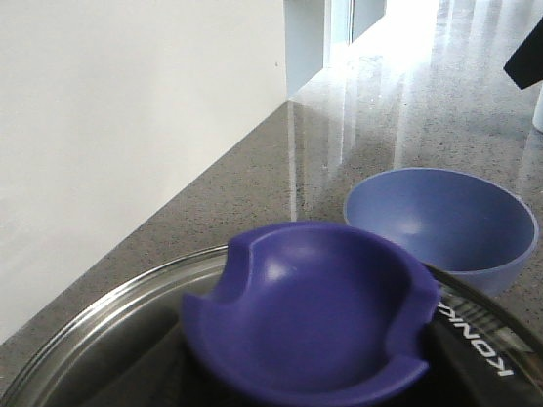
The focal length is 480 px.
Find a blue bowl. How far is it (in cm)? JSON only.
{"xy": [315, 312], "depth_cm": 12.4}
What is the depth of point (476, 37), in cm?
105.0
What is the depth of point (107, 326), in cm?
17.1
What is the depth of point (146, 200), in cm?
47.5
